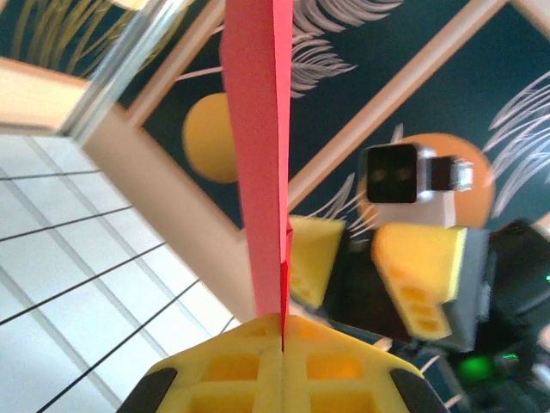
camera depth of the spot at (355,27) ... 60.2 centimeters
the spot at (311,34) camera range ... 61.9 centimeters
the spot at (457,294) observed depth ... 13.9 centimeters
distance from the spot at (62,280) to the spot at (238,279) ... 34.4 centimeters
